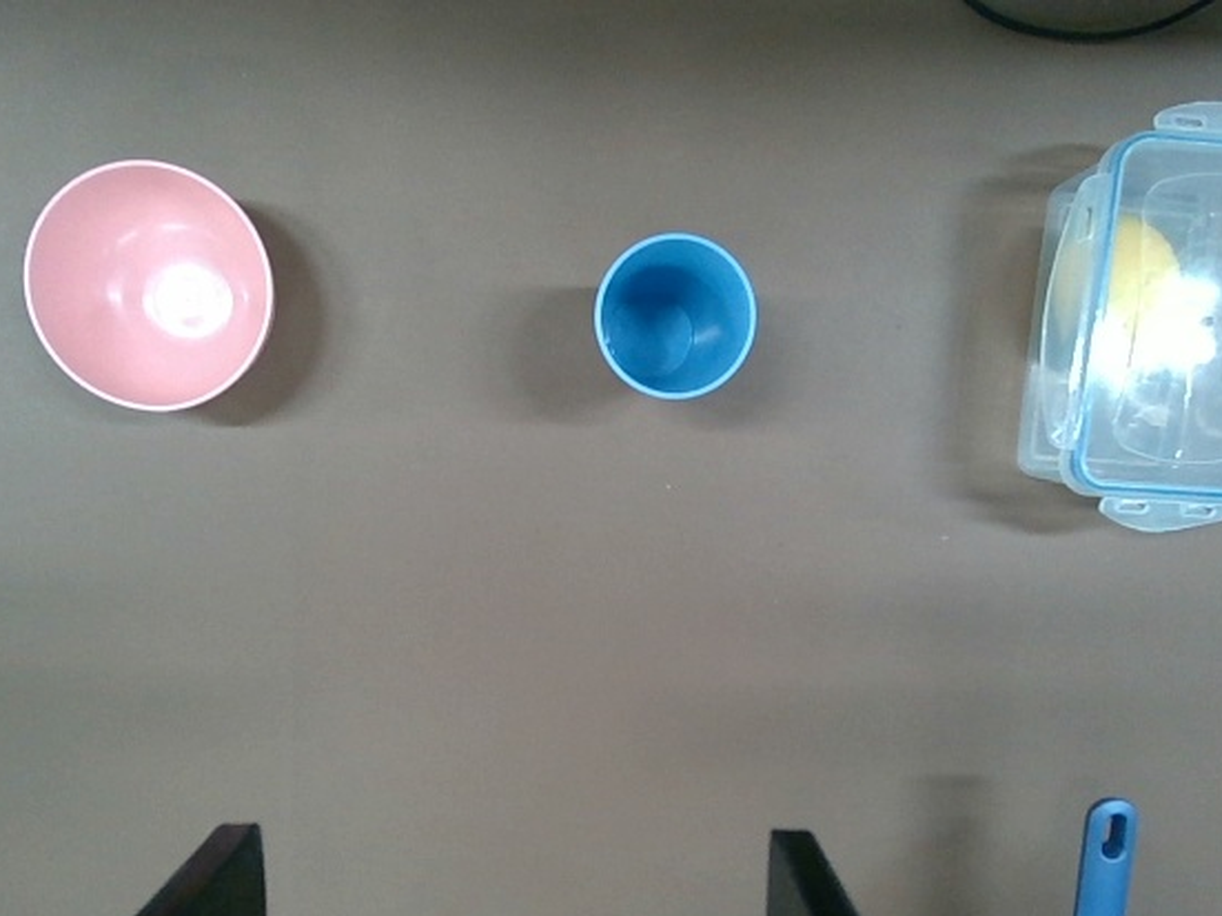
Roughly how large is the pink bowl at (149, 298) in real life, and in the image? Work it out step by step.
Physical size ≈ 13.7 cm
Opposite edges: (148, 160), (148, 409)
Size in the image = 409 − 160 = 249 px
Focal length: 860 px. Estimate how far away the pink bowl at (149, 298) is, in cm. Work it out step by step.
Depth = focal length × physical size / size in the image = 860 × 13.7 / 249 = 47.3 cm
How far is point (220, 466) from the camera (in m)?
0.541
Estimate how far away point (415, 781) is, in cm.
57.7
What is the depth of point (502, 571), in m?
0.560
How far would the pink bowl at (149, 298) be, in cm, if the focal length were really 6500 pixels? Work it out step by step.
Depth = focal length × physical size / size in the image = 6500 × 13.7 / 249 = 357.6 cm
